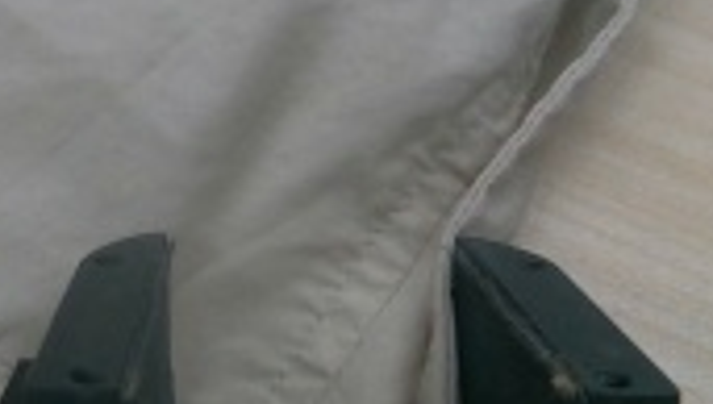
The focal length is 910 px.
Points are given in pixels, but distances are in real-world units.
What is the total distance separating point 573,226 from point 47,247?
66mm

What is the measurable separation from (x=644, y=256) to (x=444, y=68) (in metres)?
0.038

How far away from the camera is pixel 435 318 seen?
0.317 feet

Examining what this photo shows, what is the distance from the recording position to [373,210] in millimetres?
103

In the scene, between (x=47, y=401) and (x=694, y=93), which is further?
(x=694, y=93)

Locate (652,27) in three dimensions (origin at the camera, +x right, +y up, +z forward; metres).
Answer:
(0.039, 0.024, 0.131)

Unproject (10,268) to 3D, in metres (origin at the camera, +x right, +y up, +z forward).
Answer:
(-0.039, -0.008, 0.099)

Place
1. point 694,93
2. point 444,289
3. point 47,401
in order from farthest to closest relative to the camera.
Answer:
point 694,93 > point 444,289 > point 47,401

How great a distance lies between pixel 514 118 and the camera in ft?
0.367

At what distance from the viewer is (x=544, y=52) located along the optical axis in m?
0.117

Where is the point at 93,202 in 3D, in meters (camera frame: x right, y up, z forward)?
(-0.031, 0.000, 0.104)

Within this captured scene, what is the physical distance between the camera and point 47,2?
11.8cm

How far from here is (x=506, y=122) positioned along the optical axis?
111 millimetres

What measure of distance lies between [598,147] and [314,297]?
0.155ft

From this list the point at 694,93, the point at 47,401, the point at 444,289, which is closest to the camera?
the point at 47,401

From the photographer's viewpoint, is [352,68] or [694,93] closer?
[352,68]

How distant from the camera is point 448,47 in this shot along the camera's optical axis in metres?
0.112

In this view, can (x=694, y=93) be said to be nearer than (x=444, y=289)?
No

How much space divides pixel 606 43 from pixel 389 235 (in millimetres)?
38

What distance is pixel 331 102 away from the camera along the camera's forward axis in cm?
11.0

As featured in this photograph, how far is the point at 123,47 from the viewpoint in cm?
11.5

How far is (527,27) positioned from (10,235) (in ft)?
0.217

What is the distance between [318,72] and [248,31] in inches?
0.43
